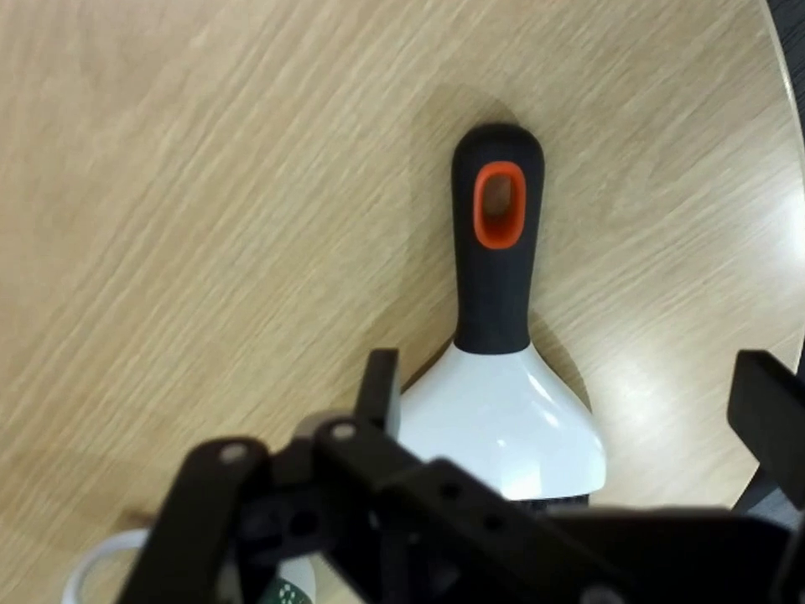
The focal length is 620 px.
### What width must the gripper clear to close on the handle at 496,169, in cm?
3.4cm

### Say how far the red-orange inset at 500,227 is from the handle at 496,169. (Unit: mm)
26mm

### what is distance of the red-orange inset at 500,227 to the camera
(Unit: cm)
25.2cm

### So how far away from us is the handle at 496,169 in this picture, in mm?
237mm

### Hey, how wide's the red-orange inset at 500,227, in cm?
2.1cm

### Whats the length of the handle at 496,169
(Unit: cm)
10.2cm

